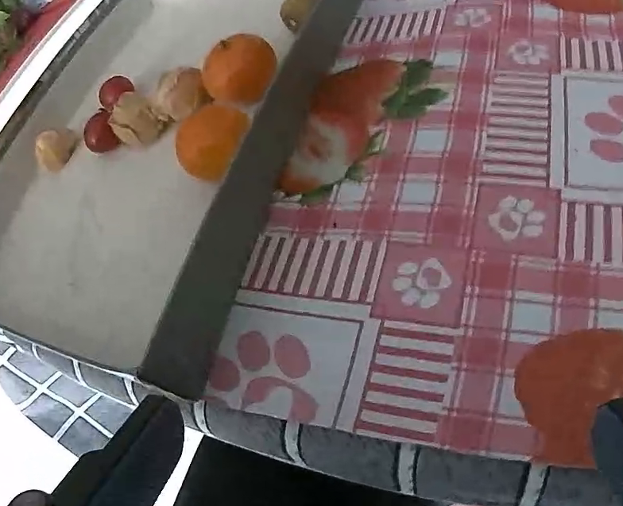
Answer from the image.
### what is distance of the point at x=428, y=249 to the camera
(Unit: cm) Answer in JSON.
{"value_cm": 16.5}

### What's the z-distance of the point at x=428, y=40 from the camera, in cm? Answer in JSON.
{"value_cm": 22.2}

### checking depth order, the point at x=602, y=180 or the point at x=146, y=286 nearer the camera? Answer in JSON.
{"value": "point at x=602, y=180"}

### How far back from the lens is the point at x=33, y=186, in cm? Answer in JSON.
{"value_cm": 29.0}

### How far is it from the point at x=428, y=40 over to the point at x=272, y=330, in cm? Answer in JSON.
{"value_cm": 15.9}

